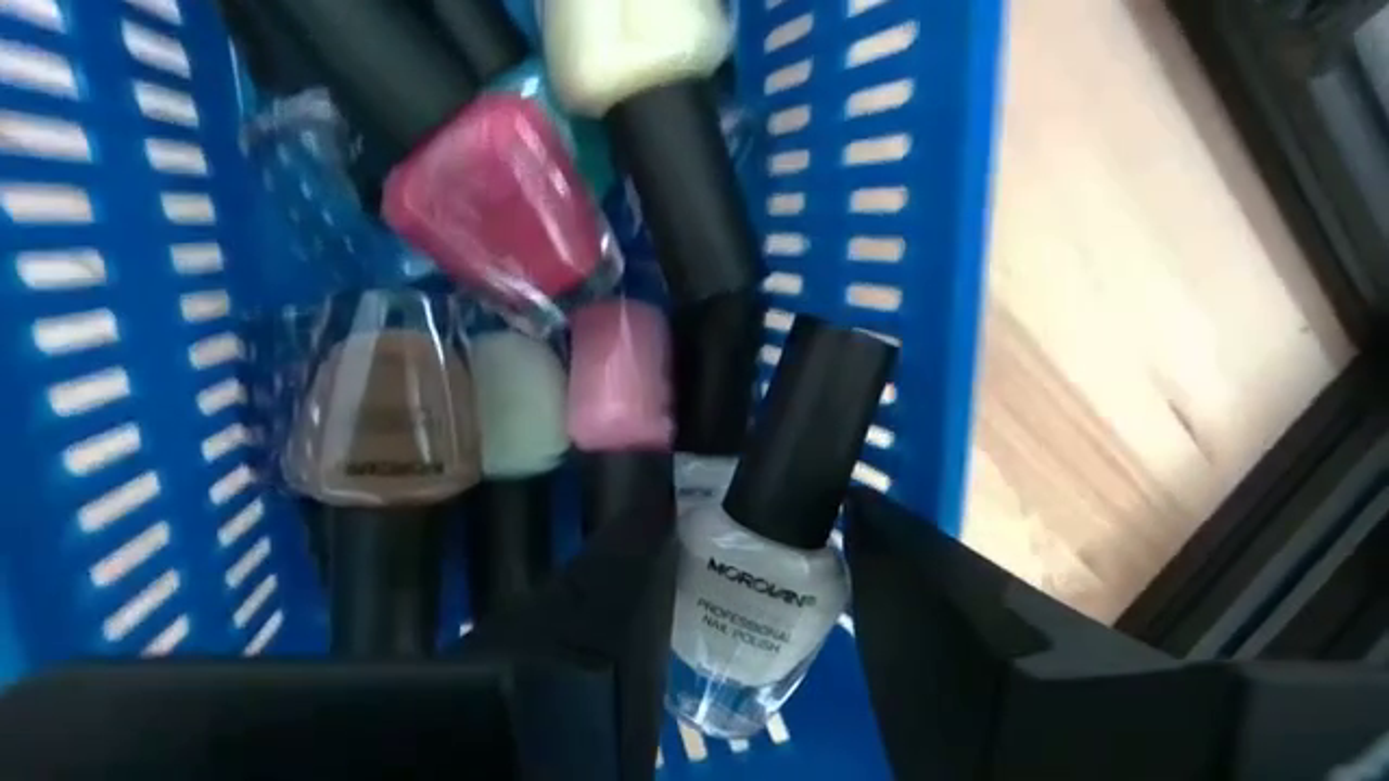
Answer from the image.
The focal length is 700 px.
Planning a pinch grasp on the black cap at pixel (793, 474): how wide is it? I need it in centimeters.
I'd estimate 1.5 centimeters.
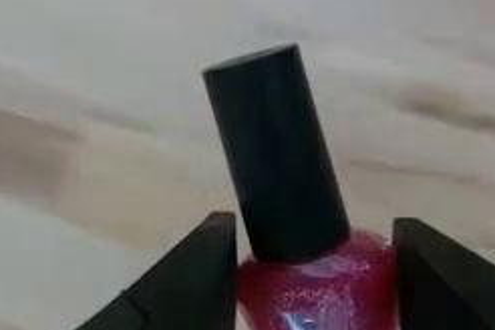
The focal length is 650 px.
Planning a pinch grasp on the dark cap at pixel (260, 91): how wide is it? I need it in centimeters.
I'd estimate 1.5 centimeters.
